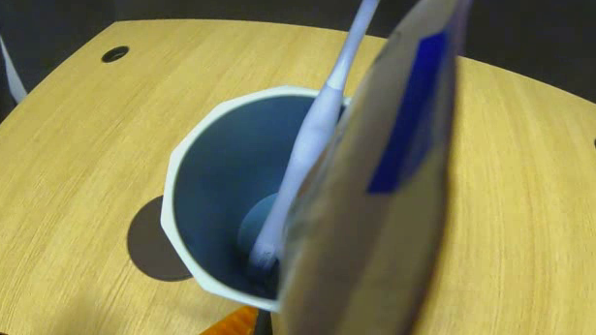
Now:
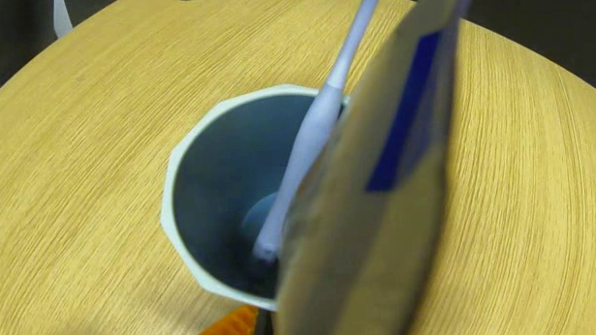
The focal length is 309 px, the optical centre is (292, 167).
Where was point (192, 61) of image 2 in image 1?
[110, 116]
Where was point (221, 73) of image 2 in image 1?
[129, 122]
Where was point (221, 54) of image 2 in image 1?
[129, 108]
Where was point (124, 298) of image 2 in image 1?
[77, 284]
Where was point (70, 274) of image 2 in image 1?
[44, 275]
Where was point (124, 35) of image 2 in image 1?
[64, 100]
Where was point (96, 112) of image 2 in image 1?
[50, 163]
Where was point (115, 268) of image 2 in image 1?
[70, 265]
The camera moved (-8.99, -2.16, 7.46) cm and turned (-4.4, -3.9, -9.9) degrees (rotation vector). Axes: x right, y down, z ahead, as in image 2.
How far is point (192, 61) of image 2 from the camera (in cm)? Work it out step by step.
Match in image 1: (110, 116)
Lens distortion: too large to triangulate
Depth ≈ 25.2 cm
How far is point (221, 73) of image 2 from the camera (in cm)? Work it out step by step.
Match in image 1: (129, 122)
Lens distortion: too large to triangulate
Depth ≈ 24.3 cm
